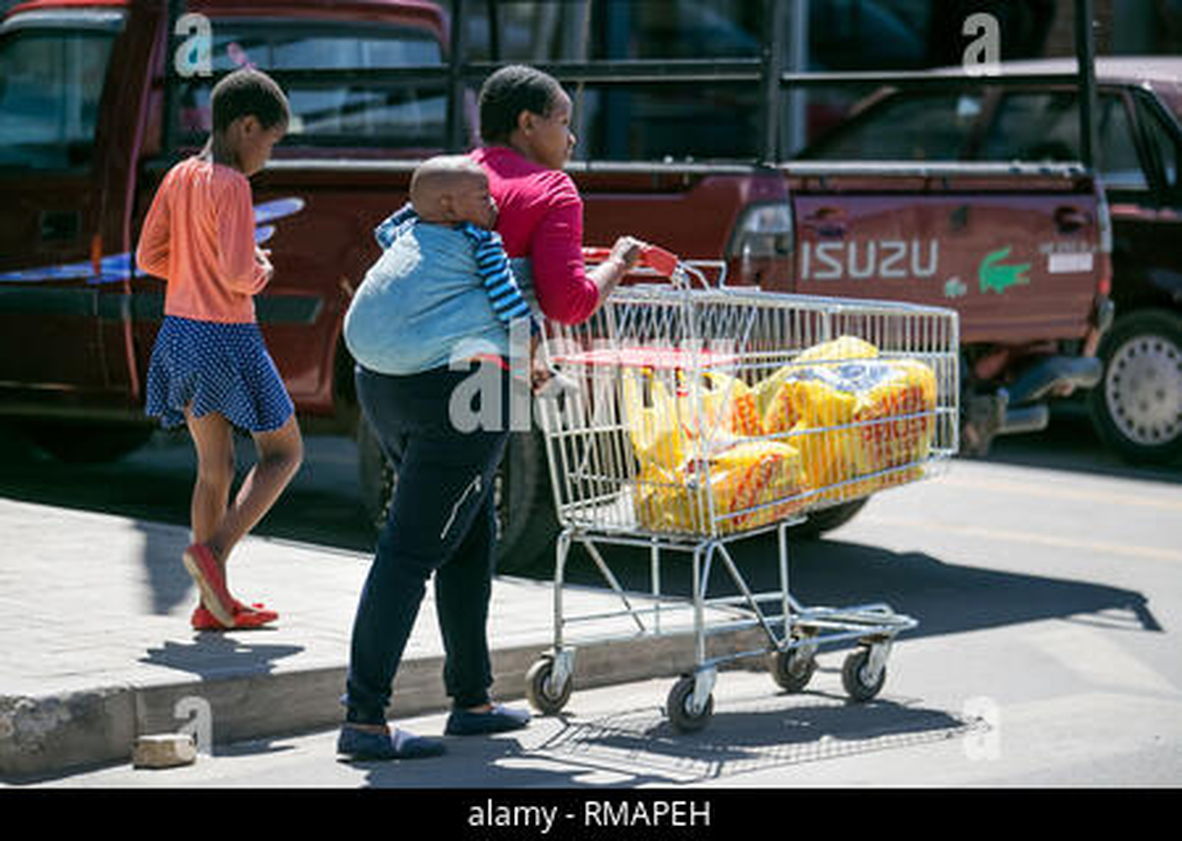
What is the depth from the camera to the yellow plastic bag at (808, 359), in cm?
639.5
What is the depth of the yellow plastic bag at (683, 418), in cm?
618.0
